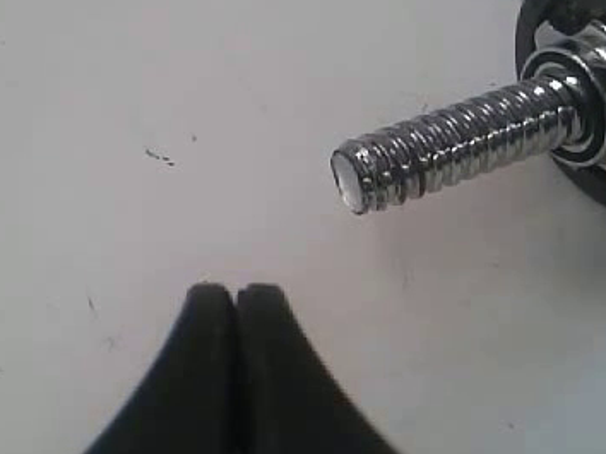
Question: The point at (x=19, y=257) and the point at (x=295, y=31): how much farther off is the second one? Answer in centimetres. Use a full sentence.
Answer: From the viewpoint, the point at (x=295, y=31) is farther than the point at (x=19, y=257) by approximately 8.4cm.

Question: The point at (x=163, y=307) and the point at (x=48, y=72): how much farther off is the second one? Answer in centimetres. Use a full sentence.
Answer: From the viewpoint, the point at (x=48, y=72) is farther than the point at (x=163, y=307) by approximately 7.4cm.

Question: From the camera, how far is the point at (x=356, y=72)? Answer in centimetres. Use a full sentence.
Answer: The point at (x=356, y=72) sits 35.7cm from the camera.

Question: How far into the scene is the point at (x=302, y=119), counting from the camera? Answer in centimetres. Use a full sentence.
Answer: Judging by eye, the point at (x=302, y=119) is 33.8cm from the camera.

